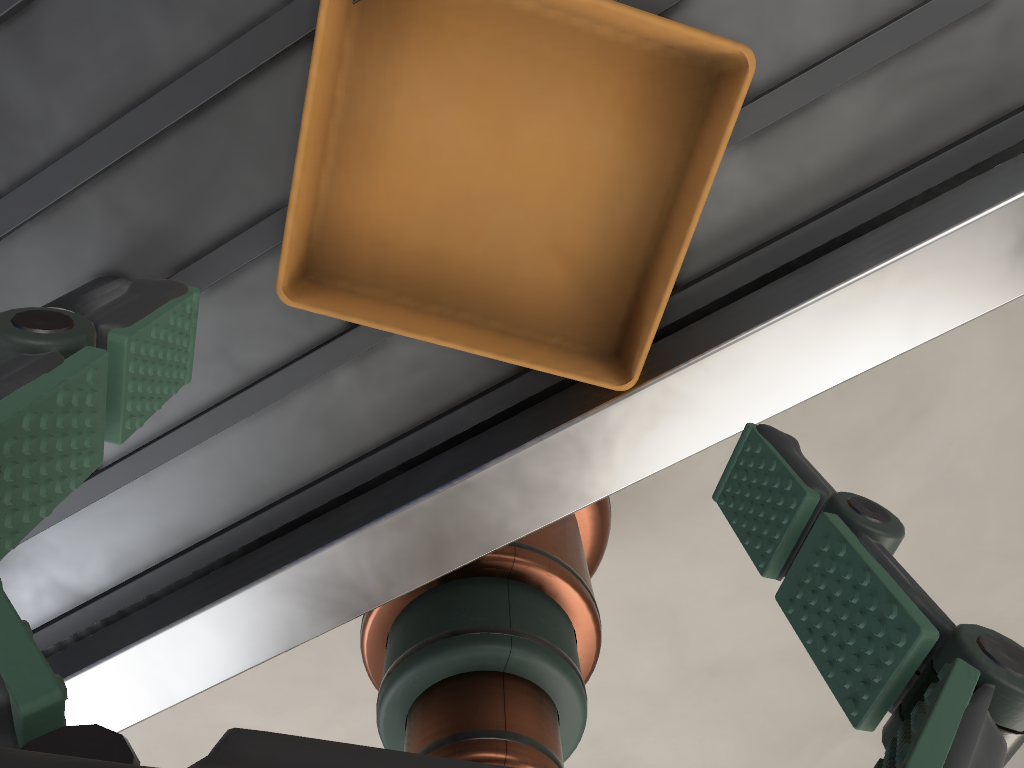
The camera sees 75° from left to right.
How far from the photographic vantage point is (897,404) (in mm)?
1434

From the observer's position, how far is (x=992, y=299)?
1.228ft

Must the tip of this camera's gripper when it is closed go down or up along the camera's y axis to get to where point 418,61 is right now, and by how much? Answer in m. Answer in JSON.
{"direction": "up", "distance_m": 0.173}

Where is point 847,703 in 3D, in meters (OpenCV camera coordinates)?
(0.060, 0.057, 0.121)

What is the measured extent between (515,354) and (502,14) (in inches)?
6.89

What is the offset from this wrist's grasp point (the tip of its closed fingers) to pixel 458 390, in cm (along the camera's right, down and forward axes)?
(-2.6, 0.0, 26.7)

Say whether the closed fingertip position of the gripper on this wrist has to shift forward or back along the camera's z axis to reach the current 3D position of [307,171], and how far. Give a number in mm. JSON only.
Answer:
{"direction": "forward", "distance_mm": 167}

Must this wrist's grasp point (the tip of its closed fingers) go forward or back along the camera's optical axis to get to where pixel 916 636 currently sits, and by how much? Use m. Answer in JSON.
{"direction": "back", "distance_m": 0.060}

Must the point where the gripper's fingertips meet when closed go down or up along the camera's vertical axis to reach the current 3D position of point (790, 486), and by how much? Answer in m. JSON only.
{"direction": "down", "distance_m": 0.019}

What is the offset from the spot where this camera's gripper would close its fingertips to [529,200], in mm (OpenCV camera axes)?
(18, -108, 208)

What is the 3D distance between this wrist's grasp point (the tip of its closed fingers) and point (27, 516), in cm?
9.5

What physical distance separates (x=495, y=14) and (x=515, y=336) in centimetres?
17.1

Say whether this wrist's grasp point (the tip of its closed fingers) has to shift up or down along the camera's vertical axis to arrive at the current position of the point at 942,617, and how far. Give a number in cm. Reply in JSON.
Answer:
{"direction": "down", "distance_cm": 3.6}

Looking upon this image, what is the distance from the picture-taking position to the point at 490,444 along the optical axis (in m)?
0.422

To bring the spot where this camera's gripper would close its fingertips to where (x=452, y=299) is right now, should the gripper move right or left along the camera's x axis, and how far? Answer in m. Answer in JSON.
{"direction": "left", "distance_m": 0.027}

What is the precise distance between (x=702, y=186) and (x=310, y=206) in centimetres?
20.6

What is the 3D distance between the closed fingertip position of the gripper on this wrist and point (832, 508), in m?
0.084

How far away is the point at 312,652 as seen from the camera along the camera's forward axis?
64.74 inches

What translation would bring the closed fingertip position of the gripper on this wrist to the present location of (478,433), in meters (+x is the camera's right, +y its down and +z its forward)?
(-0.014, 0.029, 0.281)

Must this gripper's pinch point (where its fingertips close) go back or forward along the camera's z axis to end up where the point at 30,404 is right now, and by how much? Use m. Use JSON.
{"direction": "back", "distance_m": 0.072}
